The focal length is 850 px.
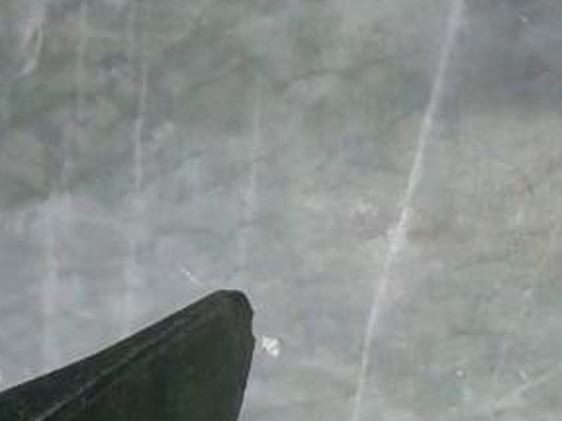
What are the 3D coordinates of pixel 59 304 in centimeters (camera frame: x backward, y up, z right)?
(-28.3, -2.9, -6.4)

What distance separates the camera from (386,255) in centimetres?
20.6

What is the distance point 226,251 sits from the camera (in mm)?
235

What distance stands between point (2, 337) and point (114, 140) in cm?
10.0

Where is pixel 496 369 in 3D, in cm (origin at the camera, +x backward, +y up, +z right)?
(-20.2, -3.9, 5.2)

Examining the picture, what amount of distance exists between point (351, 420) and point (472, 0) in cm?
12.2

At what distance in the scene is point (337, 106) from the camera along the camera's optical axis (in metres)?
0.197

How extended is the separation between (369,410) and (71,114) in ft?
0.366

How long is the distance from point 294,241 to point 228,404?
0.080 meters

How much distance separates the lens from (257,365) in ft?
0.811

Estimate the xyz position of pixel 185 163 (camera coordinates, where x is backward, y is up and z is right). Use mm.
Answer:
(-230, 12, -23)

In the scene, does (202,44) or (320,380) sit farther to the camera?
(320,380)

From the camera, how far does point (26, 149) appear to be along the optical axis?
261 millimetres

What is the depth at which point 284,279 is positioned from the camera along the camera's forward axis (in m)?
0.228

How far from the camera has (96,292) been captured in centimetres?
27.1

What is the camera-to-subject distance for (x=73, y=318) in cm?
28.3

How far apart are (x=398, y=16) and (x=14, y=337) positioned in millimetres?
183

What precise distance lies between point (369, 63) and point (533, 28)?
0.039 m

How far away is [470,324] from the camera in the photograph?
0.201 metres
